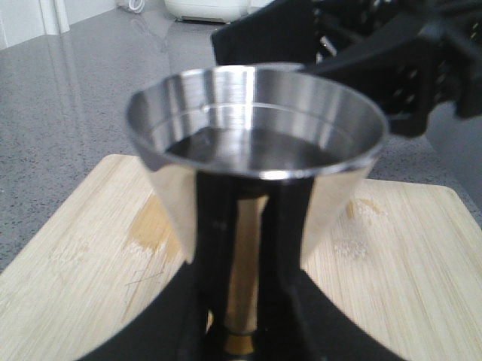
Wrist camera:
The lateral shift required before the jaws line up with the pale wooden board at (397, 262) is 91 millimetres right.
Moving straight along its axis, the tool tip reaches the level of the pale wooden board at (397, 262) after 83 millimetres.
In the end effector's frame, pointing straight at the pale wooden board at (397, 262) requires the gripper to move down.
